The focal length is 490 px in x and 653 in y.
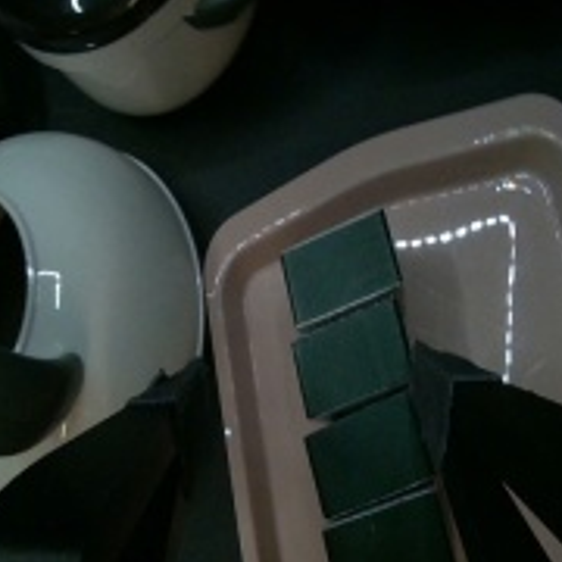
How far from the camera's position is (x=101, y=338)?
0.158m

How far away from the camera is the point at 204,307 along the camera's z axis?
19.3cm

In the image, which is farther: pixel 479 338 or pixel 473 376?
pixel 479 338

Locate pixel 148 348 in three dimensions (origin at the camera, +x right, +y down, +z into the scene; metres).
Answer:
(-0.045, 0.017, 0.166)

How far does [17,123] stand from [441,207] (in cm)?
21.0

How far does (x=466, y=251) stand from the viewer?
0.593ft

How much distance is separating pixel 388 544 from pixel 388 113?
125 millimetres

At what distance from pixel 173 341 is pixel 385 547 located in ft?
0.287

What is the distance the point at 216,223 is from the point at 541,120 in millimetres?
129

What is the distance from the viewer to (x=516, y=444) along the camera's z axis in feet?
0.295

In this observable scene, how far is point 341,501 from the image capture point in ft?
0.471

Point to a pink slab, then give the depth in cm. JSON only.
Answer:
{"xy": [526, 263], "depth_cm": 17.4}

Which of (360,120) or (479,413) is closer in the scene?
(479,413)

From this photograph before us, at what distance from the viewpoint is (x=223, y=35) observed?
194 mm

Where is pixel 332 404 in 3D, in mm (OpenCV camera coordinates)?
(16, 29, 150)

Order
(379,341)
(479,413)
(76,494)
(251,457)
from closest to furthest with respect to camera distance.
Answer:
1. (76,494)
2. (479,413)
3. (379,341)
4. (251,457)

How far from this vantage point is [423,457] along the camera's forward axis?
13.9cm

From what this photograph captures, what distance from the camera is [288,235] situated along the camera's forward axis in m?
0.194
